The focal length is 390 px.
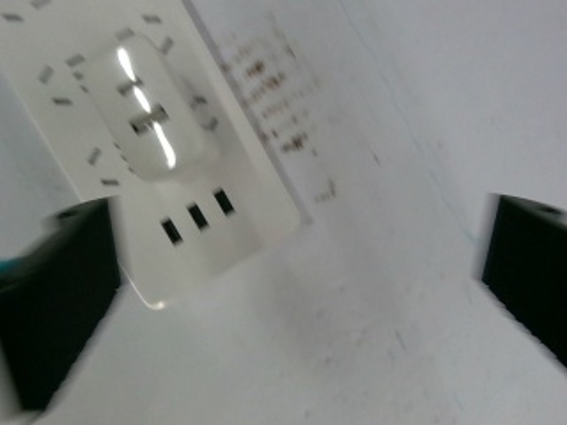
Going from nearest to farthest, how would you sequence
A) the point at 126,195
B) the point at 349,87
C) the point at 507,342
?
1. the point at 126,195
2. the point at 349,87
3. the point at 507,342

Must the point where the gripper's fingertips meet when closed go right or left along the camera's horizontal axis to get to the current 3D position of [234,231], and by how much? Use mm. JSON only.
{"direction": "left", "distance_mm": 26}

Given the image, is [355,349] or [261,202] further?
[355,349]

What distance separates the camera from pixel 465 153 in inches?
9.00

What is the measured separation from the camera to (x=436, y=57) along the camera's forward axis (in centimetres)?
22.3

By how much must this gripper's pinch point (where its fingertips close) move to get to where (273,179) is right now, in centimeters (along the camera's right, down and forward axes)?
(-0.7, -2.2, 7.0)

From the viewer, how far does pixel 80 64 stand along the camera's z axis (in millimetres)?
168

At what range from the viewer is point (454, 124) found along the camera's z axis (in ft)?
0.744

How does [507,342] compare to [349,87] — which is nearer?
[349,87]

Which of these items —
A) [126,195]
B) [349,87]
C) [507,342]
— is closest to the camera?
[126,195]

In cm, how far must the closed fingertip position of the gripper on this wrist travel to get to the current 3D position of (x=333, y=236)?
10.9

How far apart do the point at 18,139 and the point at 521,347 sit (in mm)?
309

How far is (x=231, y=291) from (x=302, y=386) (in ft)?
0.226

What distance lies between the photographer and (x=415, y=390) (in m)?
0.231

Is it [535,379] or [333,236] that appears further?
[535,379]

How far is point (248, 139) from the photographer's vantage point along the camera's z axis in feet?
0.592

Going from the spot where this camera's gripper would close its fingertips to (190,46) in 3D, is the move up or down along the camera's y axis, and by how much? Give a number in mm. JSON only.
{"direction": "up", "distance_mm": 83}

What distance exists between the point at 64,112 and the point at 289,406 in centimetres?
19.3

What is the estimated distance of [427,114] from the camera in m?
0.224

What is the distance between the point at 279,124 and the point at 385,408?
0.574 feet

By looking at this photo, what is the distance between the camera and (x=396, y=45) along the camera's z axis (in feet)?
0.720

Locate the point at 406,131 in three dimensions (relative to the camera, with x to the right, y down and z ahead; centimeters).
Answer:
(7.0, -4.6, 22.3)

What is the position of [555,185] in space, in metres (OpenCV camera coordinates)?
(0.163, -0.016, 0.239)

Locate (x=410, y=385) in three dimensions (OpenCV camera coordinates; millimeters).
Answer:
(74, 102, 230)

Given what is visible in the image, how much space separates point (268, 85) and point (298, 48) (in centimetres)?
2.7

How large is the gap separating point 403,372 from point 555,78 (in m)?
0.195

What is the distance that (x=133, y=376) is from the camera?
0.205 m
